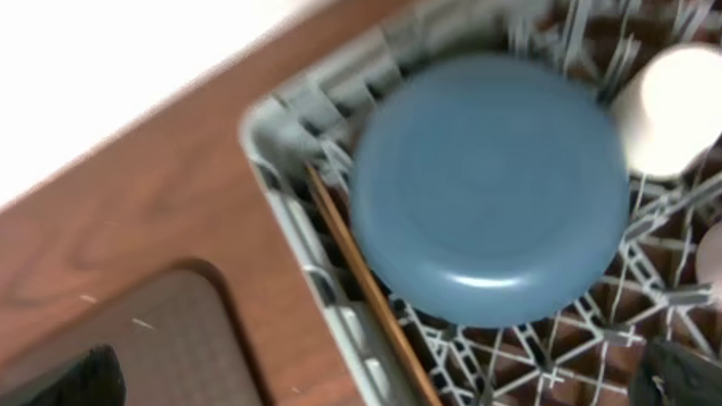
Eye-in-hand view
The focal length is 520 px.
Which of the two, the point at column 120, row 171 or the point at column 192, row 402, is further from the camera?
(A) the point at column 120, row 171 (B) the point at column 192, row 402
A
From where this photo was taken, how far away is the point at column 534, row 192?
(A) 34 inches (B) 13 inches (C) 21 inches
B
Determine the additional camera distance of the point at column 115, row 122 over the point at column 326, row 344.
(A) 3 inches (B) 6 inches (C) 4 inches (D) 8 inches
C
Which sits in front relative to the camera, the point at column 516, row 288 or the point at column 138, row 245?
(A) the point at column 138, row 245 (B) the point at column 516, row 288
B
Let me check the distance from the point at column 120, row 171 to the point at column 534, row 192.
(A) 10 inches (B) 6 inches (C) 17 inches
C
